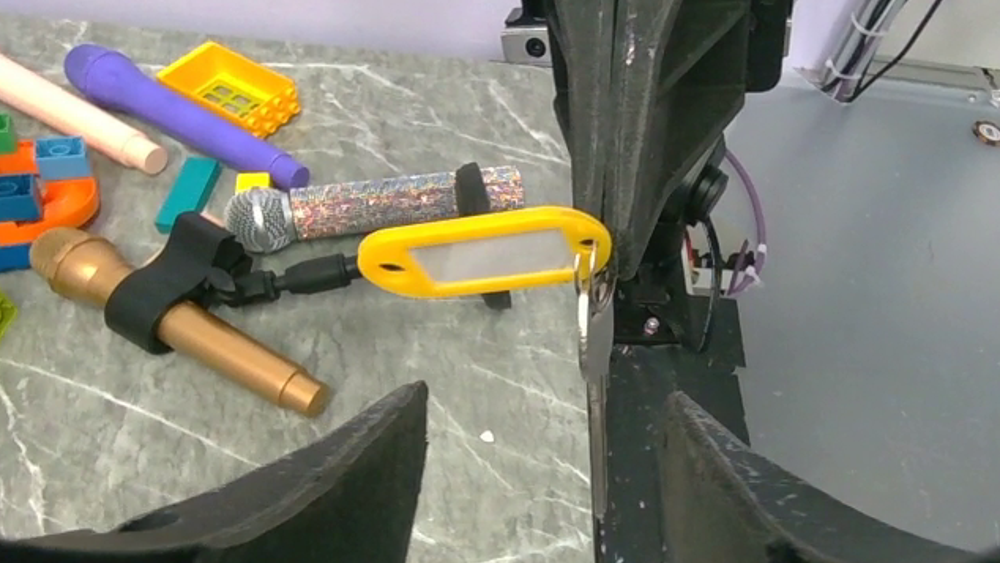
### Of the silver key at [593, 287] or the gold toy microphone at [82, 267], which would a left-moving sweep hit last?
The gold toy microphone

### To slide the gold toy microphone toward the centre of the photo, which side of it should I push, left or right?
Left

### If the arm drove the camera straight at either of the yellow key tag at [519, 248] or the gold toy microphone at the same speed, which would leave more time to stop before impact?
The gold toy microphone

